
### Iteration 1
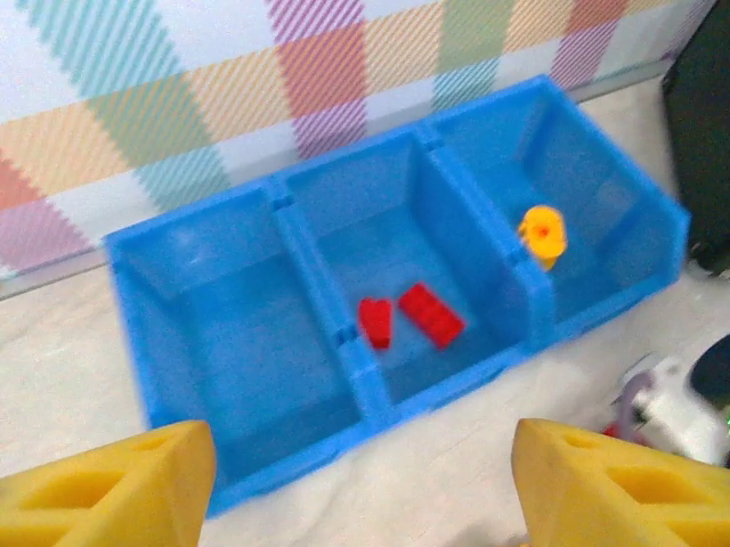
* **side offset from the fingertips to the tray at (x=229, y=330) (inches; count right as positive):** -5

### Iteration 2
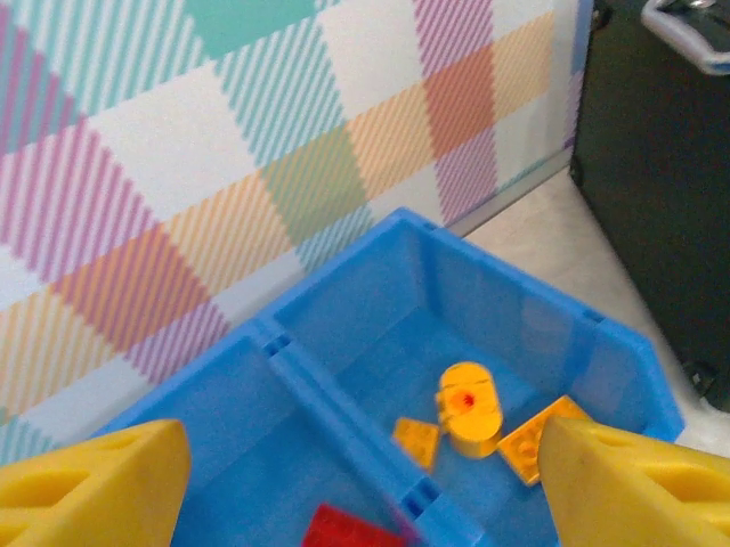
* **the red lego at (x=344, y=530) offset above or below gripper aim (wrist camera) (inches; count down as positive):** +8

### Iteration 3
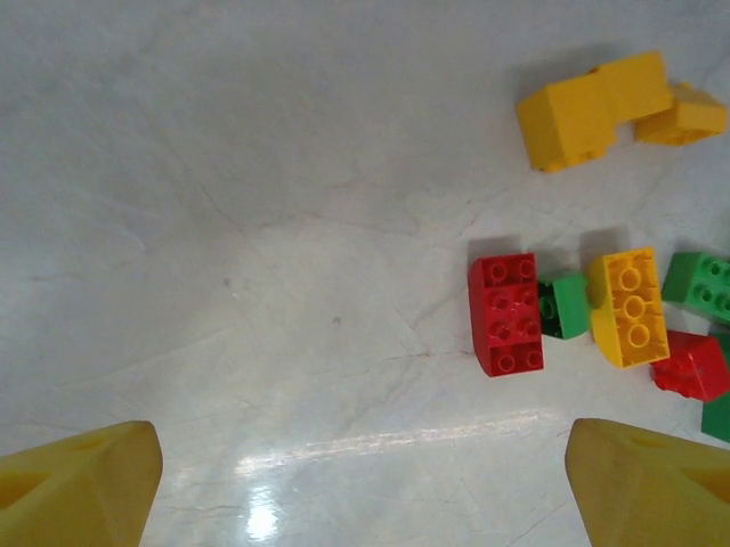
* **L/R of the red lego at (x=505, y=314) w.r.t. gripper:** right

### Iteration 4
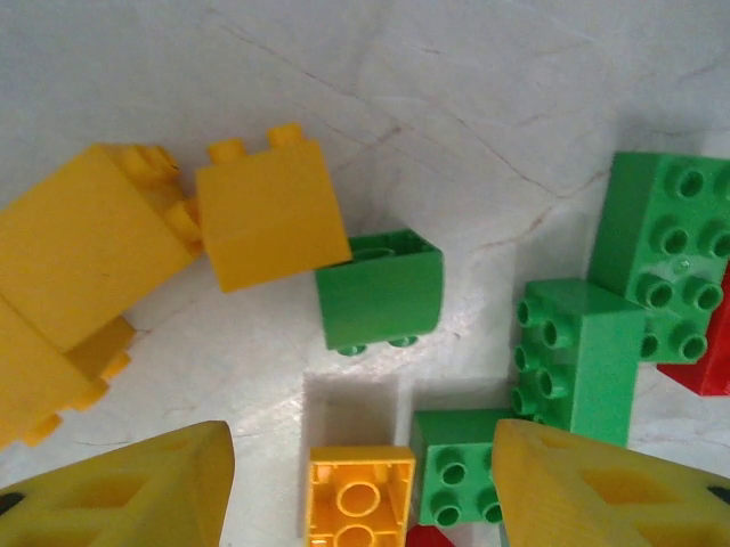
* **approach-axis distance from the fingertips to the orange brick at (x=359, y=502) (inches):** 1
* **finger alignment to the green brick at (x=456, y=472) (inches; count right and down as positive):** (+1, +2)
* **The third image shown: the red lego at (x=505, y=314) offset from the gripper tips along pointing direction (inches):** 5
